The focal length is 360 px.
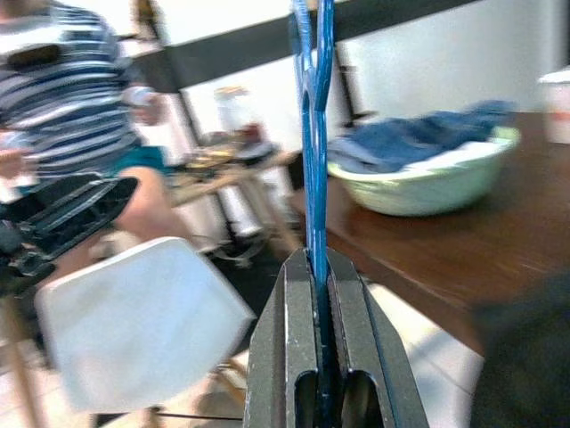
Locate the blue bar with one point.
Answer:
(313,134)

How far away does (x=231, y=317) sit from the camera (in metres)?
0.852

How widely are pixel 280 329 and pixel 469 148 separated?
21.32 inches

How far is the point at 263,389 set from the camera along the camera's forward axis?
6.5 centimetres

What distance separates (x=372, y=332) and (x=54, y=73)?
132.9 centimetres

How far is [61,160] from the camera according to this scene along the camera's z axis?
3.789 ft

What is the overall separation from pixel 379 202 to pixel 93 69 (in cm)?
106.3

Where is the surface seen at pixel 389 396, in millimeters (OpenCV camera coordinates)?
(18, 33, 63)

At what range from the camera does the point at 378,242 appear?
1.603ft

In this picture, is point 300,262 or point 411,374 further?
point 300,262

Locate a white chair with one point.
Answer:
[134,321]

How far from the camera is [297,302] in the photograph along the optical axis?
0.080 m

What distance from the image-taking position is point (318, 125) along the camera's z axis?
88 millimetres

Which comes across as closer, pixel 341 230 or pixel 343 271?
pixel 343 271

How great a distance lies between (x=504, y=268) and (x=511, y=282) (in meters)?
0.024

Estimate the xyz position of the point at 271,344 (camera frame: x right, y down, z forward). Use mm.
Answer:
(-3, 27, 73)

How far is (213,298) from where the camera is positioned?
0.833 metres

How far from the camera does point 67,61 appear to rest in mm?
1108

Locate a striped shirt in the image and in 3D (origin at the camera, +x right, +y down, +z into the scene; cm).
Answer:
(53,90), at (-71.5, -36.4, 111.0)

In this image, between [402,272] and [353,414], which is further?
[402,272]
